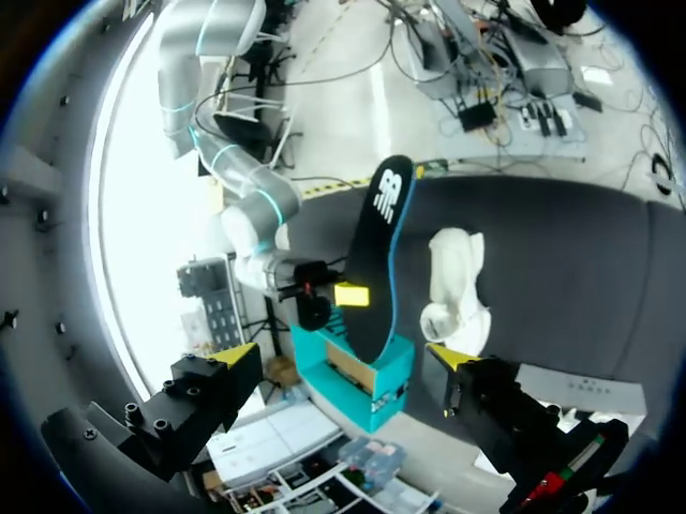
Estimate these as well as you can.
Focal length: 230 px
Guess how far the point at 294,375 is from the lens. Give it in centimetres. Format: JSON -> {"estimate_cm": 318.1}
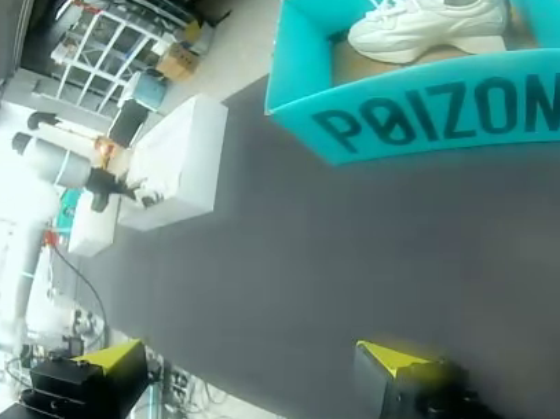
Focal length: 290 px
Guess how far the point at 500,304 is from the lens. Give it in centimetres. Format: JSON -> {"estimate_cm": 24.7}
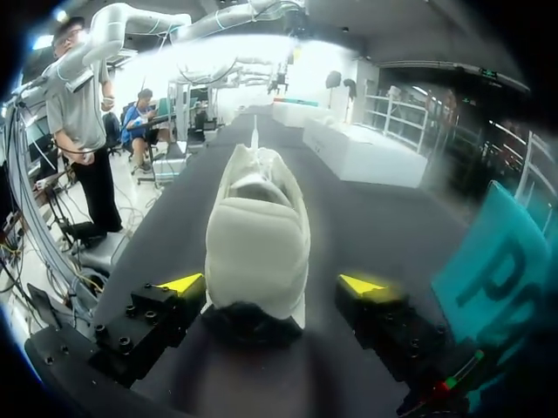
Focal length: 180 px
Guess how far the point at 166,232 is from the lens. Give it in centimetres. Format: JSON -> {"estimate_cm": 22.3}
